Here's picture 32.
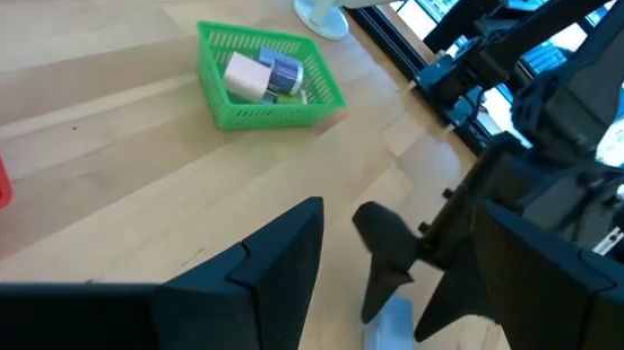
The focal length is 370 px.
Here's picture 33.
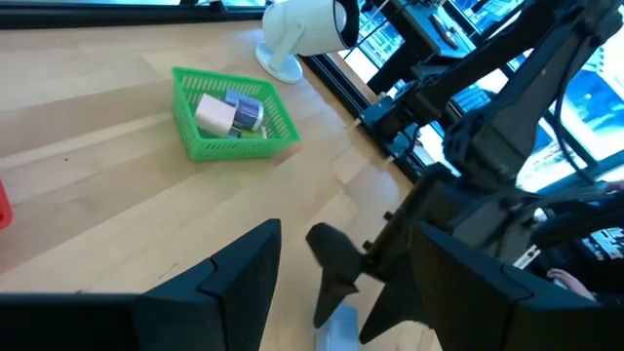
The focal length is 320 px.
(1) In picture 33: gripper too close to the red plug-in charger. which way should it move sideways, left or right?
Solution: right
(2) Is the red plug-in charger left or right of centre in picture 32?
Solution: left
